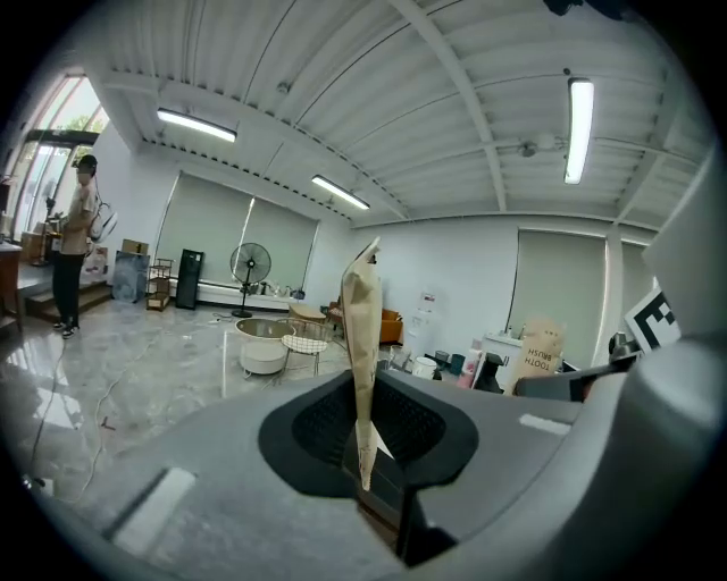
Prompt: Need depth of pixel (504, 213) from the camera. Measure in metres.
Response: 2.220

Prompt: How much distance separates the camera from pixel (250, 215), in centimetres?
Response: 331.9

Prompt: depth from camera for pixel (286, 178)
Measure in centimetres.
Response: 310.3

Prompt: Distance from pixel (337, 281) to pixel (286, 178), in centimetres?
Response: 303.0

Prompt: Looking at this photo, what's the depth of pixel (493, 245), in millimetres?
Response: 2479

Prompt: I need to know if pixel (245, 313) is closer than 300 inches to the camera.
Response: Yep.

